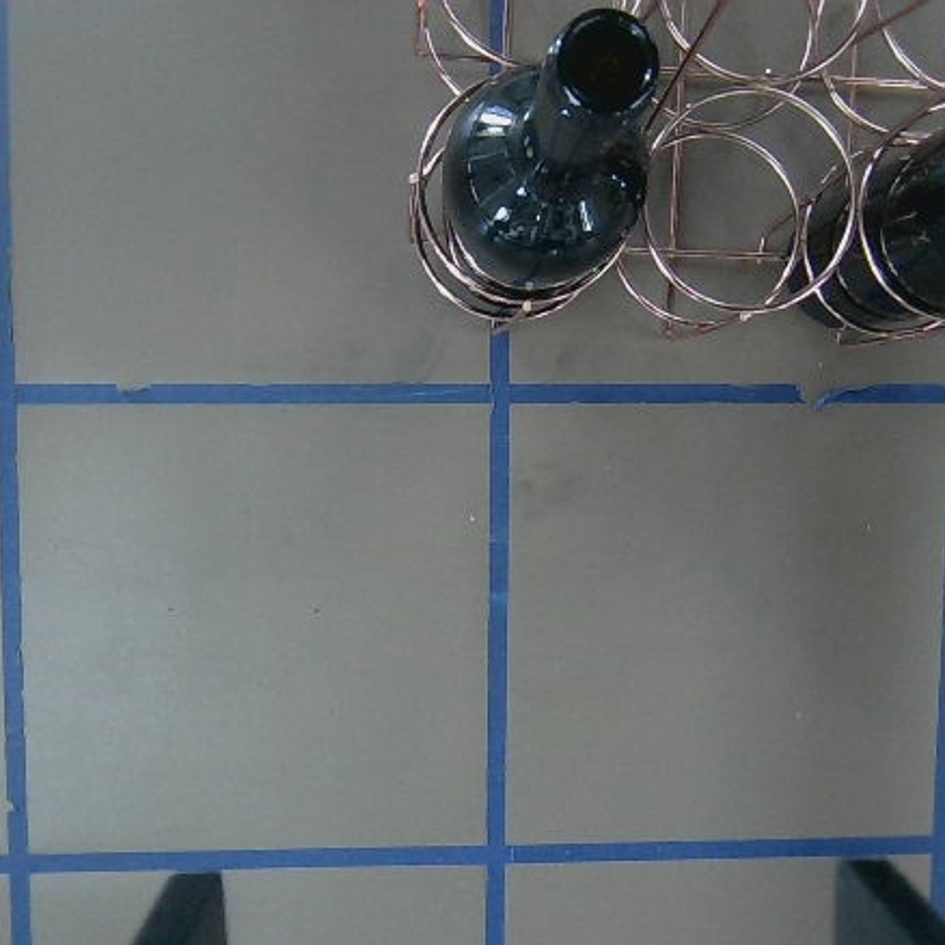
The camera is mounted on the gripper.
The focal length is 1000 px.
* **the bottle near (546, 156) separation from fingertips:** 21 centimetres.
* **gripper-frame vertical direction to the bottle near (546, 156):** Up.
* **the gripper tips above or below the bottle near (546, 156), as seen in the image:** Below.
